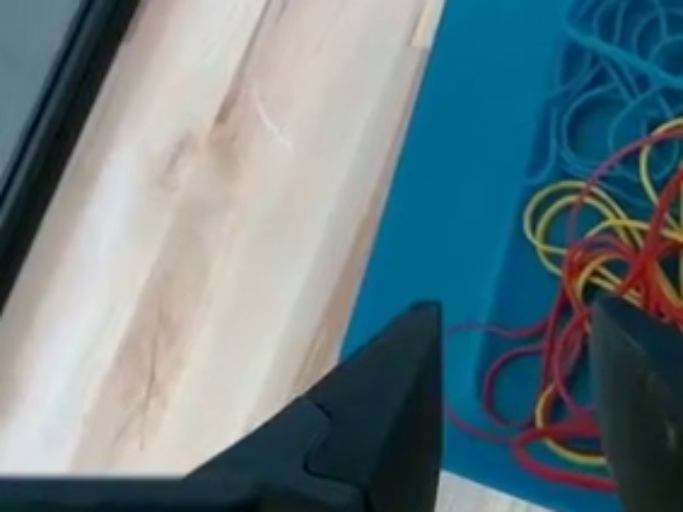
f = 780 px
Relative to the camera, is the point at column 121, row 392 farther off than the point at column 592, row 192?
Yes
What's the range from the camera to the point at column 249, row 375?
33.2 cm
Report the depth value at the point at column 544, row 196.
26.8 cm
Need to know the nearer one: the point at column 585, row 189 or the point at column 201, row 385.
The point at column 585, row 189
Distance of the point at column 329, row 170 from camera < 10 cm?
No
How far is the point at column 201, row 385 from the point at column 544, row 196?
16.8 cm
